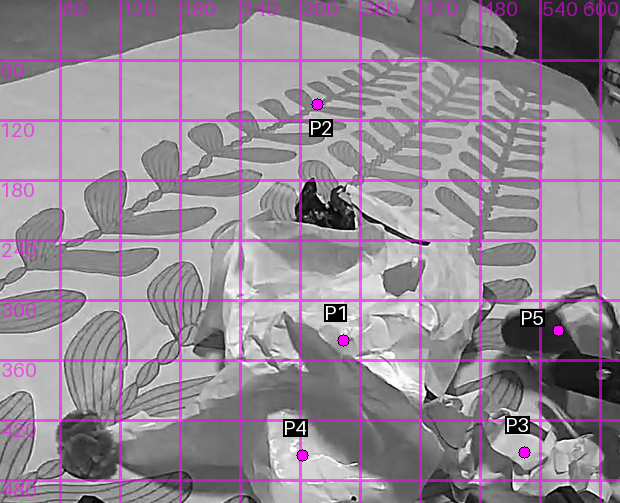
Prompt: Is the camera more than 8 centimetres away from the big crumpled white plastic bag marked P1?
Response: yes

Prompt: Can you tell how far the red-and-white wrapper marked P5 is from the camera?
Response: approx. 25.2 centimetres

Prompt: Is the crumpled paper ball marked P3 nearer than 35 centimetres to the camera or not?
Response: yes

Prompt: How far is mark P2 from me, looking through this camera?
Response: approx. 65.0 centimetres

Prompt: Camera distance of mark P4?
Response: approx. 16.8 centimetres

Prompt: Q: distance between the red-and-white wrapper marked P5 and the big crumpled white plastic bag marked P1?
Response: approx. 14.5 centimetres

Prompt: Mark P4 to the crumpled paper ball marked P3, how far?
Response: approx. 8.6 centimetres

